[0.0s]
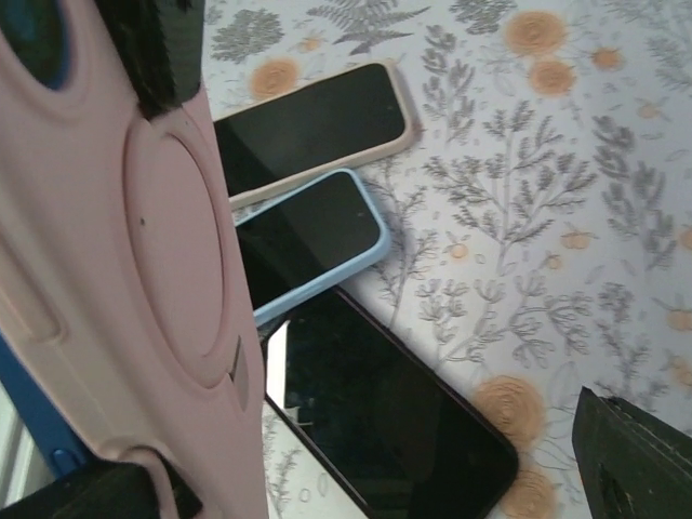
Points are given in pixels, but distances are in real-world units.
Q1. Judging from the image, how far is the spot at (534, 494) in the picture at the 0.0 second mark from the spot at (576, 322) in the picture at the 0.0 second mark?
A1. around 9.2 cm

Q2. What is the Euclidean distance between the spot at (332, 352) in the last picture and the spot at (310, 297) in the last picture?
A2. around 3.5 cm

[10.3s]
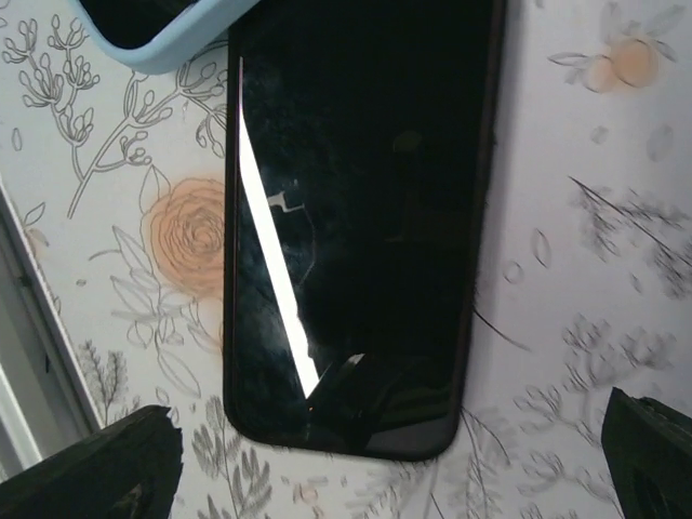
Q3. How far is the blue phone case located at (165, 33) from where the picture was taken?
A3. around 12.2 cm

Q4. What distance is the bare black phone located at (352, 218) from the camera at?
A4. around 13.9 cm

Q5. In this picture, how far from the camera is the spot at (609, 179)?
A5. around 13.1 cm

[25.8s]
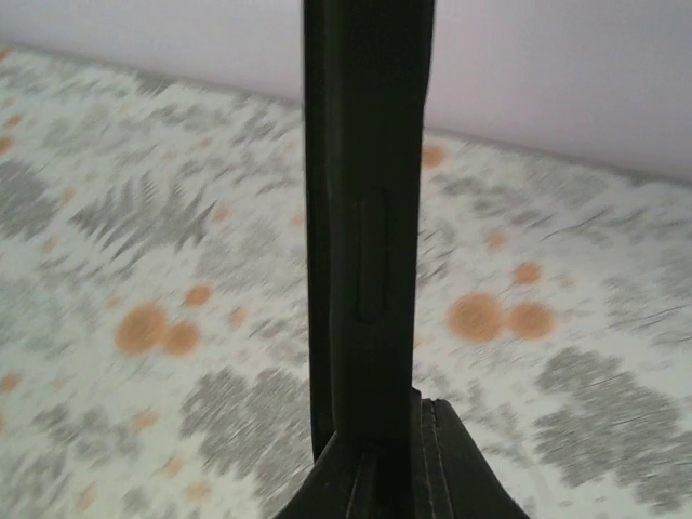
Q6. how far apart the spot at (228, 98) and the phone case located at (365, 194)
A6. around 50.8 cm

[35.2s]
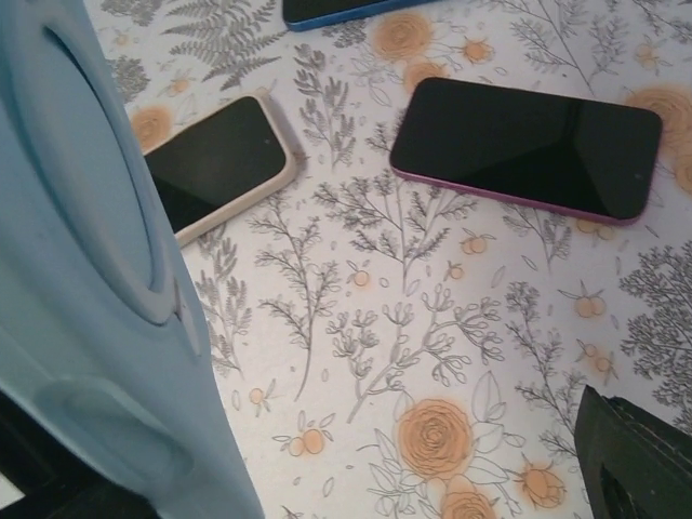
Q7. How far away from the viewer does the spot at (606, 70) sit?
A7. around 26.8 cm

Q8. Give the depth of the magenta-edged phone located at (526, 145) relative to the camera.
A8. around 25.9 cm

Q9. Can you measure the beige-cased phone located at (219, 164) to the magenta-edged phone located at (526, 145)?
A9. around 19.3 cm

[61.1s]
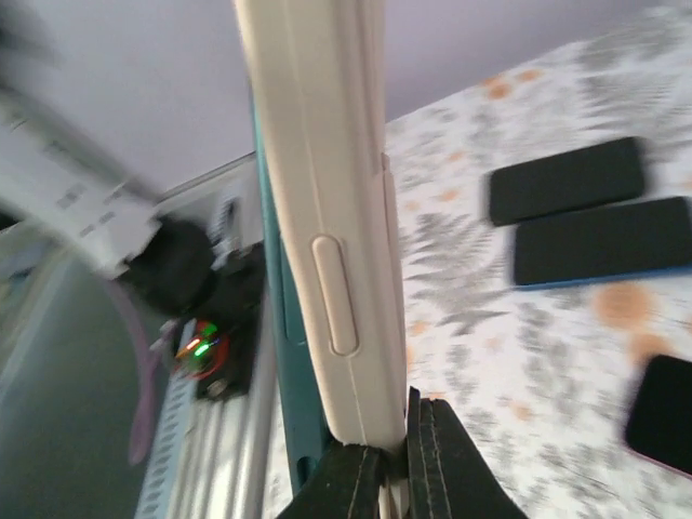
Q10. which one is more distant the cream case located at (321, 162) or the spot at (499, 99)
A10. the spot at (499, 99)

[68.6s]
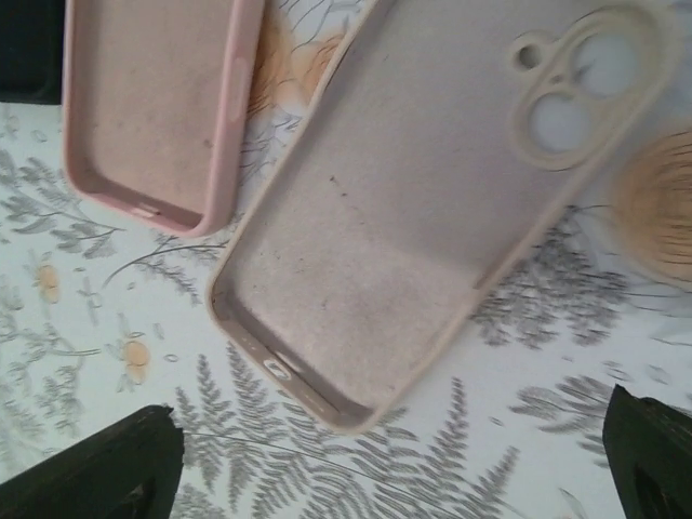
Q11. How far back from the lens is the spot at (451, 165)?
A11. around 13.7 cm

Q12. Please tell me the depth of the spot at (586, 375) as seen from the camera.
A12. around 12.9 cm

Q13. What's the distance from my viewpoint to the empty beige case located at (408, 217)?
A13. around 14.5 cm

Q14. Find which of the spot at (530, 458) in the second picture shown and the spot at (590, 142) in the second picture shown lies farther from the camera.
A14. the spot at (530, 458) in the second picture shown

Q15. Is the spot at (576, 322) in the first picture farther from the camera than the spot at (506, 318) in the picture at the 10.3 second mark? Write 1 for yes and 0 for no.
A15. 1

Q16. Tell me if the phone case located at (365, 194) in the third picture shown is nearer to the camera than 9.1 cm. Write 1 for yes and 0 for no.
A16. 1

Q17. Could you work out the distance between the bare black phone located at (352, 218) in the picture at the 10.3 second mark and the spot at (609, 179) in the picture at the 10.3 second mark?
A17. around 7.7 cm

